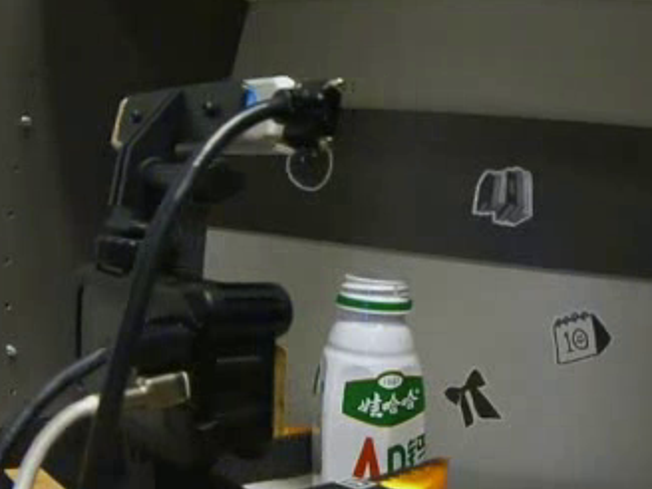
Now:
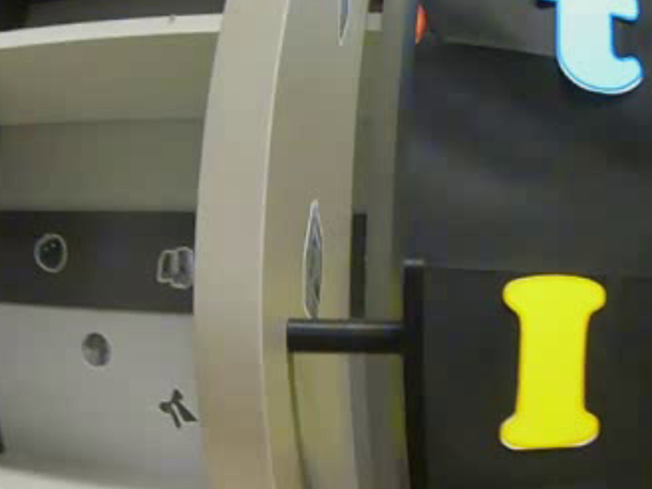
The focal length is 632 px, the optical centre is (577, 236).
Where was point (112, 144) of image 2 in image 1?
[416, 21]
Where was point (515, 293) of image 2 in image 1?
out of view
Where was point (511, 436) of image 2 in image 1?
out of view
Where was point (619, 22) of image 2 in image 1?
out of view
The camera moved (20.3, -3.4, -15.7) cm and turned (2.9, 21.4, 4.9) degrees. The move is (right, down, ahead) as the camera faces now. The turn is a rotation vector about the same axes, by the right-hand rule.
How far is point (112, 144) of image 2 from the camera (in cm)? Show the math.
In image 1: (416, 21)
Lens distortion: too large to triangulate
Depth by eye ≈ 52.8 cm
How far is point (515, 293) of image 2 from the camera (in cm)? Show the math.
In image 1: out of view, so can't triangulate
Depth by eye ≈ 88.7 cm
